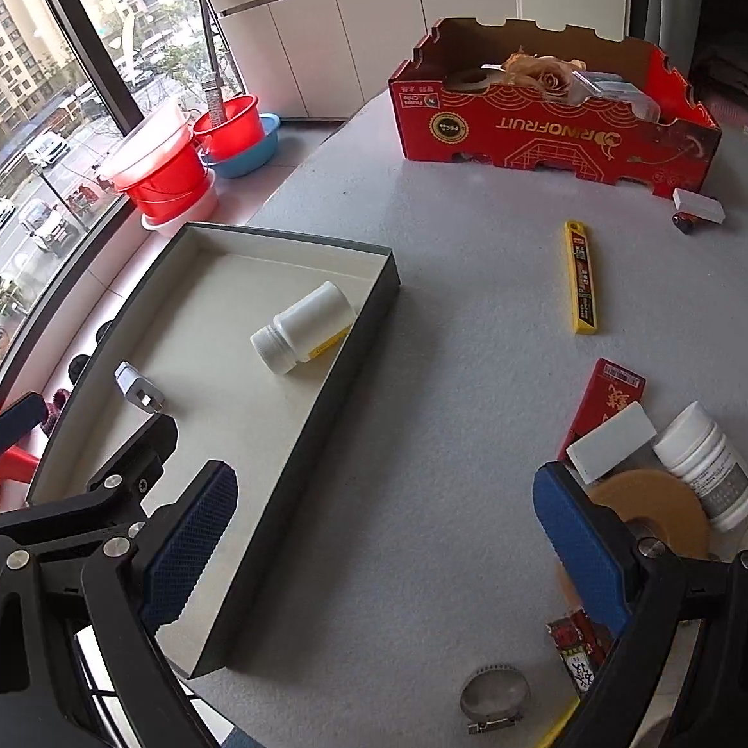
Q: To give the pale blue plug adapter more sideways clearance from the white block near (611,443), which way should the pale blue plug adapter be slid in the image, left or right?
A: left
Q: If the image is split into two equal columns numbered 0 and 1 from the left, which holds the pale blue plug adapter, column 1 or column 0?
A: column 0
Q: If this photo were rotated 180 degrees, which side would the white block near (611,443) be on, right or left?
A: left
Q: Seen by the camera, which item is not farther left, the brown tape roll or the white pill bottle near (307,327)?
A: the brown tape roll
Q: Which way, left or right, should the brown tape roll be pushed, as seen from the camera, to bring it to the middle of the picture?
A: left
